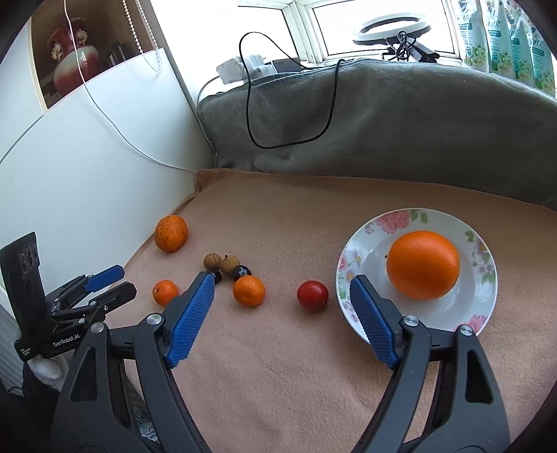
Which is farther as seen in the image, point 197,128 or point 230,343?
point 197,128

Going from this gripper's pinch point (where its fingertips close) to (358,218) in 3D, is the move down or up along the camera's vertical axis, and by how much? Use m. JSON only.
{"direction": "up", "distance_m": 0.039}

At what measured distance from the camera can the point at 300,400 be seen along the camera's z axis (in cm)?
14.1

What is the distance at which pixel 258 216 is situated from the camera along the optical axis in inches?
14.34

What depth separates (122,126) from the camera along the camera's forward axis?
1.049ft

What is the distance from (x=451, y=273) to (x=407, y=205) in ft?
0.485

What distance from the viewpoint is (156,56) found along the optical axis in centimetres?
32.1

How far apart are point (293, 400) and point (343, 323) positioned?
9.1 cm

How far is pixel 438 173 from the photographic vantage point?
0.243 metres

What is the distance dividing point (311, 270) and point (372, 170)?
0.571 feet

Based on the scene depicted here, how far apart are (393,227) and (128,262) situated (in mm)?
499

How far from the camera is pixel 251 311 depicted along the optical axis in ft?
0.768

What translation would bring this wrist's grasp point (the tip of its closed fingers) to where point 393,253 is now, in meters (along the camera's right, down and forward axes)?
(0.104, -0.005, 0.049)

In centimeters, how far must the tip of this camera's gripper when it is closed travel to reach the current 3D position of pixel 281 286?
12.8

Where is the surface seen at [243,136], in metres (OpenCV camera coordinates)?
(-0.075, -0.175, 0.420)

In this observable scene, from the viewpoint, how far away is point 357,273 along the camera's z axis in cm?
20.8

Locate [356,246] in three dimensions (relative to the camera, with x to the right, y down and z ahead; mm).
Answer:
(84, 29, 225)

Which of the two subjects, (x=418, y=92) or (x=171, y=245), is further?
(x=171, y=245)

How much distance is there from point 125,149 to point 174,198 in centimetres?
17.0

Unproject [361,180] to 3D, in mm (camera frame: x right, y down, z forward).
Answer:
(132, -64, 328)

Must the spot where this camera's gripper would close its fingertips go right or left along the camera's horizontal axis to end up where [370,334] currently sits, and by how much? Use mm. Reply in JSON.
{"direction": "right", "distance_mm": 39}

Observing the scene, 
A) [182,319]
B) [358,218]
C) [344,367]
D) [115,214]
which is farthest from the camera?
[115,214]

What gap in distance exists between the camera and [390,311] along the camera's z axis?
0.247 ft

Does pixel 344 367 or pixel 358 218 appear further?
pixel 358 218

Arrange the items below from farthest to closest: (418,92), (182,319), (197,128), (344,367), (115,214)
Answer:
(197,128) → (115,214) → (418,92) → (344,367) → (182,319)

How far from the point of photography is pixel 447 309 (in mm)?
150

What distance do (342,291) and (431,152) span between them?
217mm
